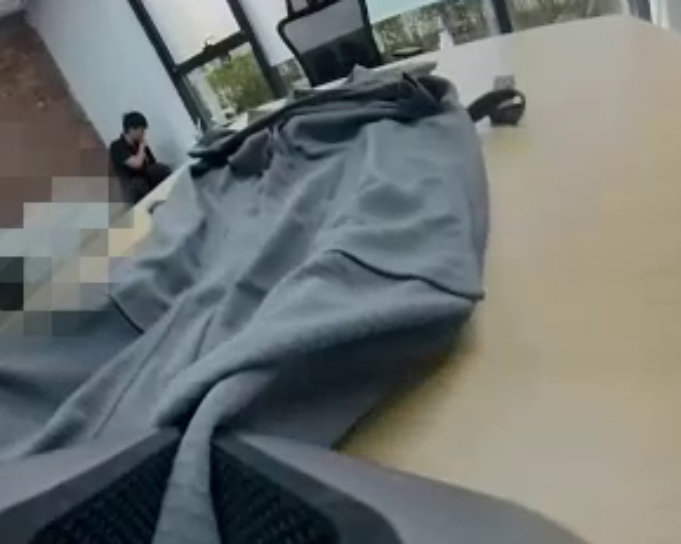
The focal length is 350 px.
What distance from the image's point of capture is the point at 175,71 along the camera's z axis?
2.637 meters

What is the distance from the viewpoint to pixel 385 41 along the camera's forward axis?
7.431 ft

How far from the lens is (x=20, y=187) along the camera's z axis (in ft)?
7.291

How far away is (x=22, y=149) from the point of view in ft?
7.247

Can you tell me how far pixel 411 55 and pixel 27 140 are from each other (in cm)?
323.0

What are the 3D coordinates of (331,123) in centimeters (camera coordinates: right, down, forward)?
(-0.4, -15.8, 37.3)

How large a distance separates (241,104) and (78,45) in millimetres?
1693

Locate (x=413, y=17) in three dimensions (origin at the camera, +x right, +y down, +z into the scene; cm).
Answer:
(58.2, -160.5, 211.8)

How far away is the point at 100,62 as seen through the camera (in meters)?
2.380

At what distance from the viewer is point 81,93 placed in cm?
263.5

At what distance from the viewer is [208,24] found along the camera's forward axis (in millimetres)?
2346

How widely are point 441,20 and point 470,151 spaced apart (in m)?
2.434

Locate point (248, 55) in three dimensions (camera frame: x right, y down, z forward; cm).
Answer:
(-61.8, -172.9, 249.4)

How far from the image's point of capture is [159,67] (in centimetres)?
252.5

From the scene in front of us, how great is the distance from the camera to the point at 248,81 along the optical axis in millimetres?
2655
